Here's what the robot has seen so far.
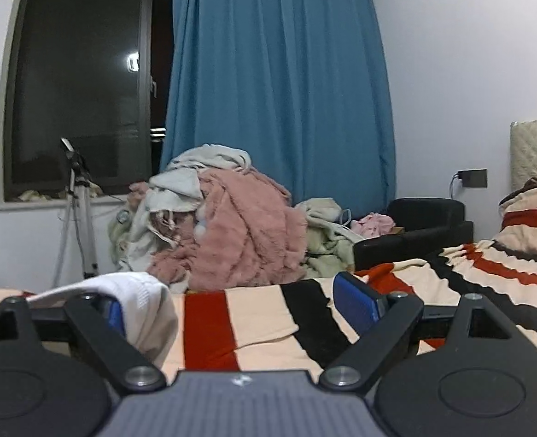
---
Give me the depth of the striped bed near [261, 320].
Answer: 0.631 m
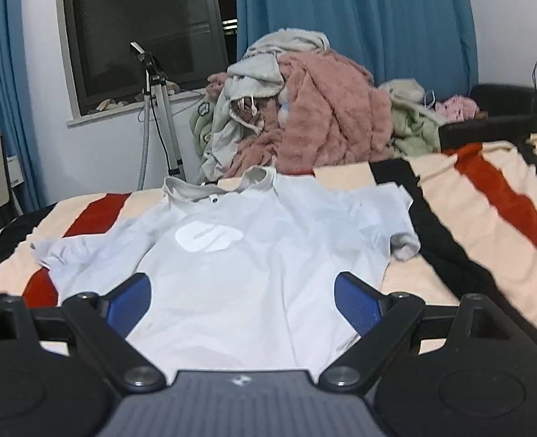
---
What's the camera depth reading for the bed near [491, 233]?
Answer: 0.448 m
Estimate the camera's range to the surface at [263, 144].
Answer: 1.301 m
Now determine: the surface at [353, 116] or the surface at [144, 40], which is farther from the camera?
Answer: the surface at [144, 40]
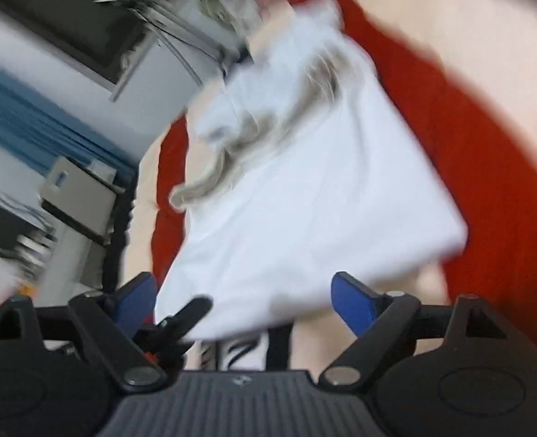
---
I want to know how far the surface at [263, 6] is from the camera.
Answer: 1.055 m
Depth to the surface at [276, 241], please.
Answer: 0.279 m
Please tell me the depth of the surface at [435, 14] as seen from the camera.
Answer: 0.282 m
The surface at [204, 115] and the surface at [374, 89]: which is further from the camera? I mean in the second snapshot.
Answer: the surface at [204, 115]
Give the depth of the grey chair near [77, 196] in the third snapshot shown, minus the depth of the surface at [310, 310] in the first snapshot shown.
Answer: 0.759 m
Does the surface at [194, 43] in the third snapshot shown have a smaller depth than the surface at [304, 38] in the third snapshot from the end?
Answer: yes
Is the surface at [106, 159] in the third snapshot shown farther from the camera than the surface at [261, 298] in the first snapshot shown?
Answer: yes
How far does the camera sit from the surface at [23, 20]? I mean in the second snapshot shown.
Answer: 1.409 m
